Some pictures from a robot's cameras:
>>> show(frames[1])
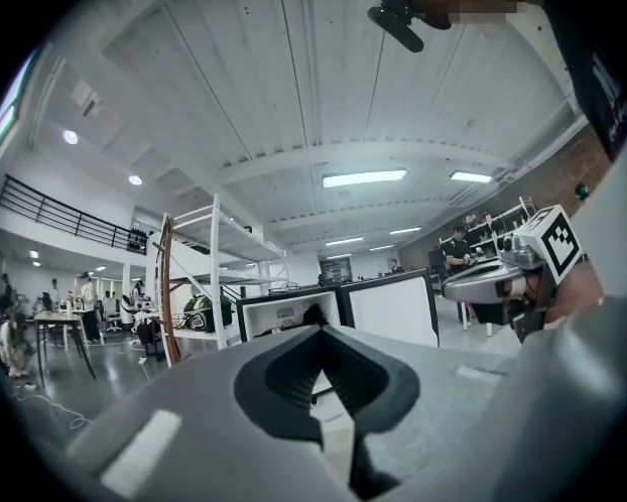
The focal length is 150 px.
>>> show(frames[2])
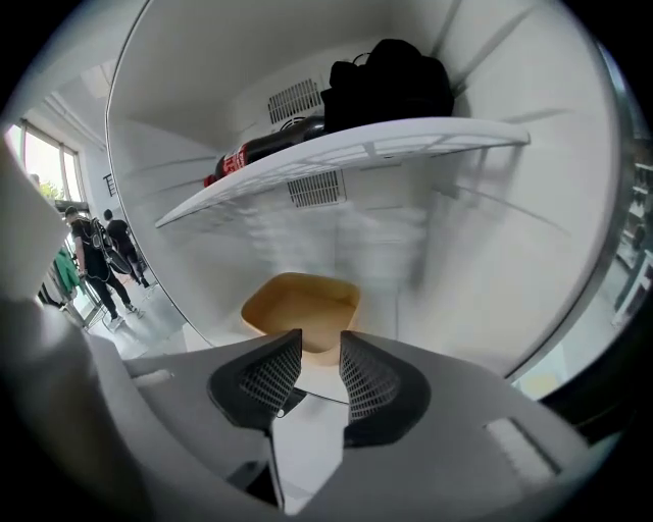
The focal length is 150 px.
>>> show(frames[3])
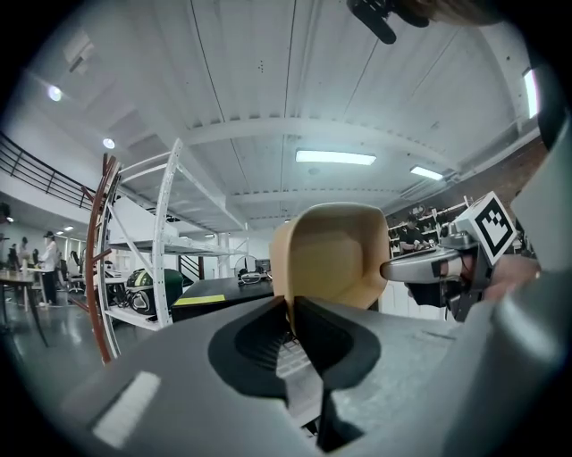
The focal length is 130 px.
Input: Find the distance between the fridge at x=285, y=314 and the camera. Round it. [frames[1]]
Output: Estimated at 74 centimetres.
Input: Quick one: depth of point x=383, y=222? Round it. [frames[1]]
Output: The depth is 419 centimetres.
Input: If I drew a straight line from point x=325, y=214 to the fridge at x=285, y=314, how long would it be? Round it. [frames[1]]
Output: It comes to 307 centimetres.
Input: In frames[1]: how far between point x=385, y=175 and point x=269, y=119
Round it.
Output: Around 157 centimetres, point to point.
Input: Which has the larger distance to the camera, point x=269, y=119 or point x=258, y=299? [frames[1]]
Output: Point x=269, y=119, I'd say.
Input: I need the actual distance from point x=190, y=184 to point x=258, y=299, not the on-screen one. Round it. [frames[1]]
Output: I get 321 centimetres.
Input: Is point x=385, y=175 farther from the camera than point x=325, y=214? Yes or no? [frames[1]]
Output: no
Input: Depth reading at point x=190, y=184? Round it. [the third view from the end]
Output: I'd estimate 235 centimetres.
